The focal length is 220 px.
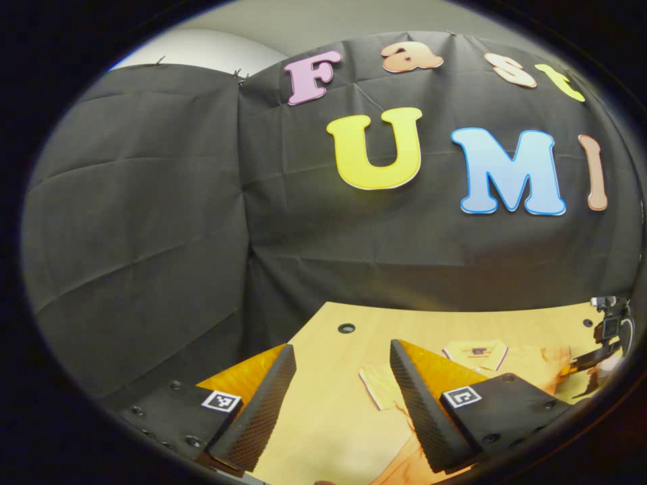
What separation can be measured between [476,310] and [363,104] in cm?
103.4

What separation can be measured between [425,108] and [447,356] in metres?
0.960

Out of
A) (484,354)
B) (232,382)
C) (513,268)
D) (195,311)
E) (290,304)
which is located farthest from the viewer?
(290,304)

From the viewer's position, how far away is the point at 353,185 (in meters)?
0.788

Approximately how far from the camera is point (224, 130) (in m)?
0.904

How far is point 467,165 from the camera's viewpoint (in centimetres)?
57.4

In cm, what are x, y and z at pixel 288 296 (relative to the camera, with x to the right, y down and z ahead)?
(-17.2, 29.8, 100.9)

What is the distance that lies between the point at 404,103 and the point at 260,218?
2.881 feet

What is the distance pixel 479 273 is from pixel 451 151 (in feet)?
1.648

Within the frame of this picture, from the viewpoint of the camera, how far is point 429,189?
0.661 metres

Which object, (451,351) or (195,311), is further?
(195,311)

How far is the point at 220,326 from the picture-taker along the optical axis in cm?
84.5

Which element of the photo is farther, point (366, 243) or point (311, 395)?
point (366, 243)

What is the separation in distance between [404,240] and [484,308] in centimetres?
43.1

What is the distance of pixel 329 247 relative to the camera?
874 millimetres

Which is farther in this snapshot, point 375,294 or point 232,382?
point 375,294

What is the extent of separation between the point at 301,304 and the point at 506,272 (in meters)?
0.882

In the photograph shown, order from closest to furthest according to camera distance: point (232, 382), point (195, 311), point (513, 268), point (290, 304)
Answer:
point (232, 382)
point (513, 268)
point (195, 311)
point (290, 304)

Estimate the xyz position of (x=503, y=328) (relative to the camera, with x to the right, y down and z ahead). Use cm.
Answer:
(57.8, 31.9, 46.3)

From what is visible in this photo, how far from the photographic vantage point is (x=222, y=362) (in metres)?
0.792

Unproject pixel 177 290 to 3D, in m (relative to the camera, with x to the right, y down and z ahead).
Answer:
(-0.577, 0.207, 0.685)

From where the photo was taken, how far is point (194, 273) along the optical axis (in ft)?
2.535

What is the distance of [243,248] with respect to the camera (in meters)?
1.052
